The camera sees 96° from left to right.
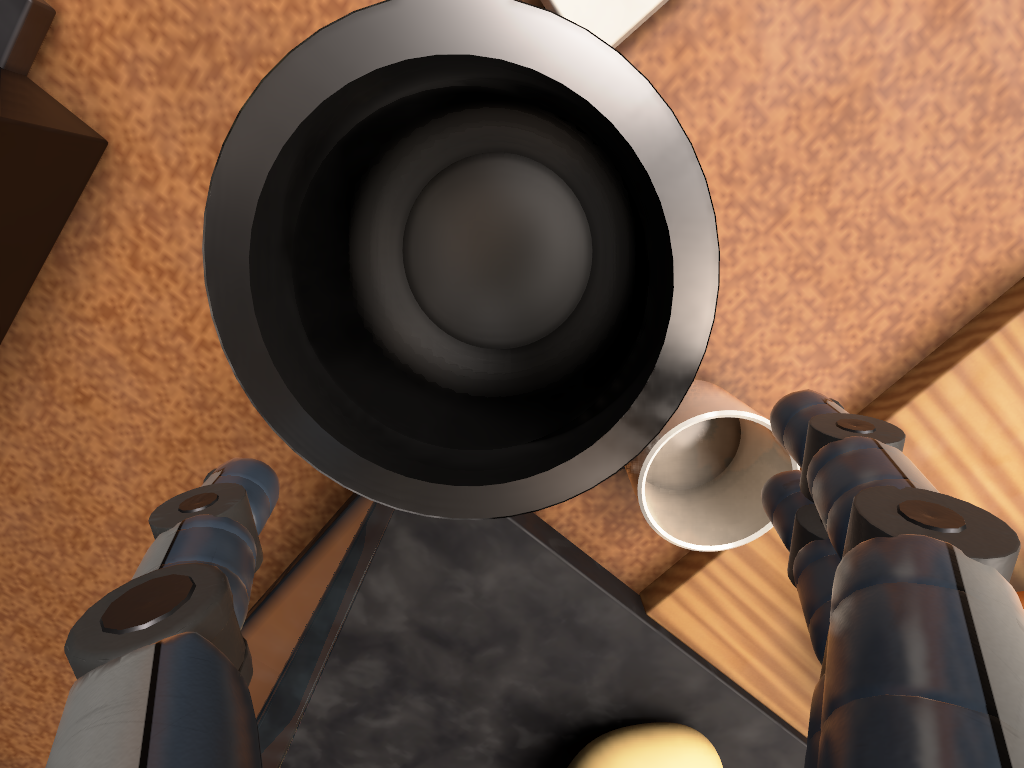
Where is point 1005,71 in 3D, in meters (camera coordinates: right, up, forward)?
(0.268, 0.170, 0.252)

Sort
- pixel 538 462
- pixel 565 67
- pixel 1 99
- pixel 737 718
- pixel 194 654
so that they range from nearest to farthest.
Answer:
pixel 194 654
pixel 565 67
pixel 538 462
pixel 1 99
pixel 737 718

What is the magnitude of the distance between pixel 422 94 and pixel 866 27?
249 millimetres

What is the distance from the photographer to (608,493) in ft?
1.11

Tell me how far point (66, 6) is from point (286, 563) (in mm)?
366

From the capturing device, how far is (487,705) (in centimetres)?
36.4

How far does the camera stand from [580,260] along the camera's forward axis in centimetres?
28.3

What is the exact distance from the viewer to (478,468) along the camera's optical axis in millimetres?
130

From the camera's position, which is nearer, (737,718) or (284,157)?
(284,157)

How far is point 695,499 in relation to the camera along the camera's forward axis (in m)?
0.32

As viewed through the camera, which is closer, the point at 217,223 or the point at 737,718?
the point at 217,223

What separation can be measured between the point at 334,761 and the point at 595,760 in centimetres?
22.1

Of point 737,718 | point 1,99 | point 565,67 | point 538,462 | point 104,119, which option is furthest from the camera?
point 737,718

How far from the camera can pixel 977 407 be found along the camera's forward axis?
289mm

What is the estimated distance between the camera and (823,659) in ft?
0.26

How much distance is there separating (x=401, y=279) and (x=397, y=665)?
0.29m

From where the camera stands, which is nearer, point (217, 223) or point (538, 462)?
point (217, 223)

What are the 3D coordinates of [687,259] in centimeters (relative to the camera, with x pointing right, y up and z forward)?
(3.9, 2.7, 10.2)

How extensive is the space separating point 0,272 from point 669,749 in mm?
528

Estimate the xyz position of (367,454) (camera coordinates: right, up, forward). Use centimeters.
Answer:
(-3.8, -1.8, 12.1)

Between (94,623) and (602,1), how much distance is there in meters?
0.30

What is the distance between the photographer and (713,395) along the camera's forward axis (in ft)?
0.89

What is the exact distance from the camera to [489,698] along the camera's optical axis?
0.36 meters
